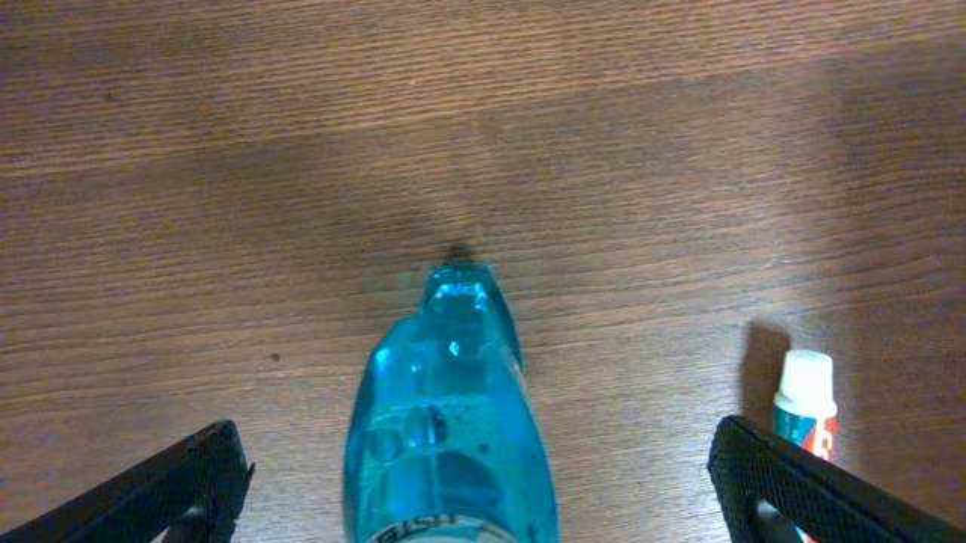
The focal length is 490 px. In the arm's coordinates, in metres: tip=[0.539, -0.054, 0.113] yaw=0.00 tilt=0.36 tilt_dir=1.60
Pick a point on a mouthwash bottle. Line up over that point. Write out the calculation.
Mouthwash bottle: pixel (447, 481)
Where the gripper would land: (479, 445)
Offset right in the image ~ -0.004 m
Offset up in the image ~ 0.003 m
Image right, in the arm's axes = (cos(yaw), sin(yaw)) = (cos(0.00), sin(0.00)) = (1.000, 0.000)
Image up, in the arm's axes = (-sin(yaw), cos(yaw)) = (0.000, 1.000)
Move = offset right * image right + offset up * image up = -0.004 * (1.000, 0.000) + 0.003 * (0.000, 1.000) = (-0.004, 0.003) m
Goal = tip + move = (0.539, -0.054) + (-0.004, 0.003) = (0.535, -0.051) m
Distance to move = sqrt((-0.004)**2 + 0.003**2) = 0.005 m
Lined up before the move (within 0.02 m)? 0.005 < 0.02, so yes
